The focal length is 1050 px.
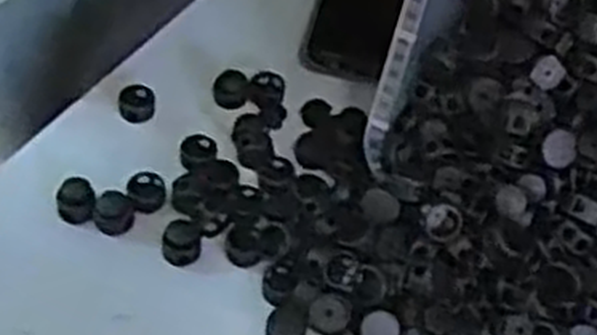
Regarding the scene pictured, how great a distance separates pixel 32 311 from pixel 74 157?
7.9 cm

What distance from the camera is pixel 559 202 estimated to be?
1.411 ft

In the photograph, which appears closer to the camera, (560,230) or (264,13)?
(560,230)

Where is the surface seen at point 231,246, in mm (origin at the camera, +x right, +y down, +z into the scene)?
(-30, 35, 465)

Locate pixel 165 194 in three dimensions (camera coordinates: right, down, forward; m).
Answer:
(-0.060, 0.012, 0.478)

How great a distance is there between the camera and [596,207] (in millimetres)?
429

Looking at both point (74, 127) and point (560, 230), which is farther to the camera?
point (74, 127)

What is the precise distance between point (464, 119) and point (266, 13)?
0.150 metres

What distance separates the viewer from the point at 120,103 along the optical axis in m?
0.514

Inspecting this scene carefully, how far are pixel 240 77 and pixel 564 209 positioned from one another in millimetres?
175

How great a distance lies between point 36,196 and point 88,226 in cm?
2.8

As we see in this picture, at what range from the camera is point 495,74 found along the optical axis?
0.441m

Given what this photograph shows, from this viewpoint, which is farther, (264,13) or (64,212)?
(264,13)

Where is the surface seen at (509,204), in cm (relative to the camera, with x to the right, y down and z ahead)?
(8.8, 1.5, 43.4)

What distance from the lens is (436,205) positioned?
1.454 ft

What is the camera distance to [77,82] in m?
0.514

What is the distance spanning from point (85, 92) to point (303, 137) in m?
0.108

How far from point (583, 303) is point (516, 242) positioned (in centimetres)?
3.8

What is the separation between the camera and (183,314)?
44.6 cm

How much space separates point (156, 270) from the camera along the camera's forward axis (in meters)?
0.459

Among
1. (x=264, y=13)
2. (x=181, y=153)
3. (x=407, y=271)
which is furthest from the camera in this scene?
(x=264, y=13)

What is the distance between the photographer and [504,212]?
1.425ft

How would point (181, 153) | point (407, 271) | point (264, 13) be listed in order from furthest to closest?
1. point (264, 13)
2. point (181, 153)
3. point (407, 271)
